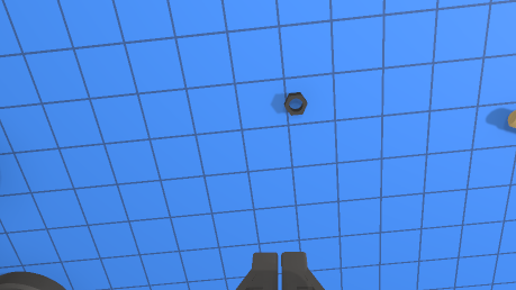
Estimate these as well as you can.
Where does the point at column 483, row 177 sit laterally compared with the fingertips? 18 cm right
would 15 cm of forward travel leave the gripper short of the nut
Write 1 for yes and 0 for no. 1
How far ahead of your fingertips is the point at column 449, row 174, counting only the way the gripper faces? Around 22 cm
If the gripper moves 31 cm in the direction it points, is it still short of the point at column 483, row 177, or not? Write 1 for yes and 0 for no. 0
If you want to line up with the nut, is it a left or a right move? Right
